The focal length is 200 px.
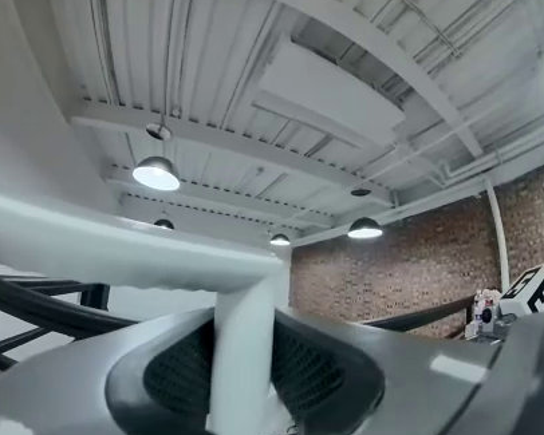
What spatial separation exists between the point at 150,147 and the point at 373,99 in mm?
3198

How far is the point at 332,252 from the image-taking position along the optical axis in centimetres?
548.5

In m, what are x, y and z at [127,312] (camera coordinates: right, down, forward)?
(-3.542, 2.489, 4.066)

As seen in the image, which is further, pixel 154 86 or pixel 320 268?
pixel 320 268

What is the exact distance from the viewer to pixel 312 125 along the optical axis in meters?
2.033

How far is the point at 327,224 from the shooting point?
5.674 m

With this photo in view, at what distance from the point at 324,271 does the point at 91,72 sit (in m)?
6.280

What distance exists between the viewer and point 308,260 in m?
6.363

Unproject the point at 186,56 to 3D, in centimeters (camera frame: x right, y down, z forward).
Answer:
(-76.4, -156.5, 151.4)

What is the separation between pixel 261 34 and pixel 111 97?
1928 mm

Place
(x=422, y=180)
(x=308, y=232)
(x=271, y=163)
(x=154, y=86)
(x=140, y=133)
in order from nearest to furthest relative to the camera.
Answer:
(x=154, y=86) → (x=140, y=133) → (x=271, y=163) → (x=422, y=180) → (x=308, y=232)

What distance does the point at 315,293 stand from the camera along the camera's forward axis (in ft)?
18.757

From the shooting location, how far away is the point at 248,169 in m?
3.543

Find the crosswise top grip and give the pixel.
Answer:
(60, 232)

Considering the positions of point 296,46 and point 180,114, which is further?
point 180,114

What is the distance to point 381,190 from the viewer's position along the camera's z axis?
3889mm

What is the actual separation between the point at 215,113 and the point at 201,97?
289 mm

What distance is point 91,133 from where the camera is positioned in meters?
2.237
